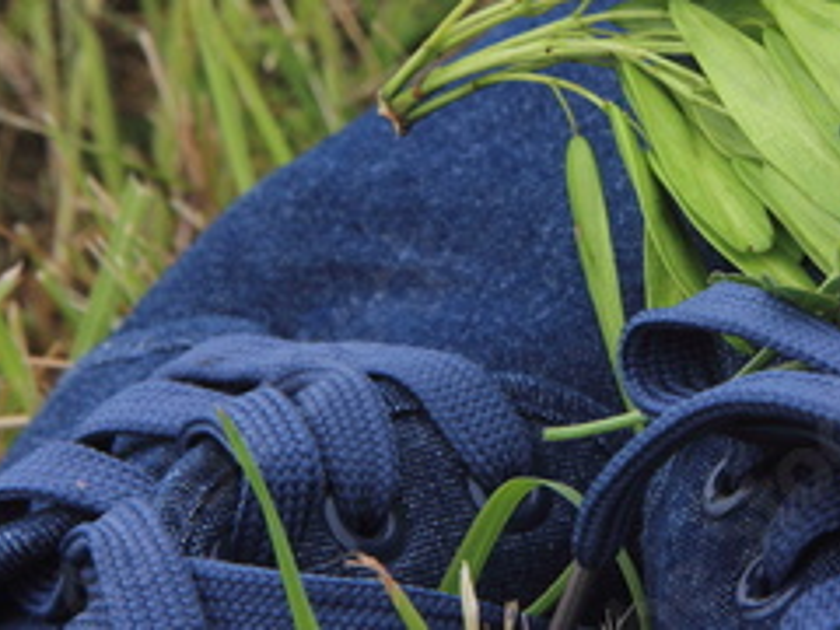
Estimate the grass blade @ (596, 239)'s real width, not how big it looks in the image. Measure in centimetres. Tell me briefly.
Roughly 0.4 centimeters.
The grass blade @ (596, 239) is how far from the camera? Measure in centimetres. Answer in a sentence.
The grass blade @ (596, 239) sits about 37.8 centimeters away.
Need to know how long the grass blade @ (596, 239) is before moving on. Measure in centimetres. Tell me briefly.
around 2.9 centimeters
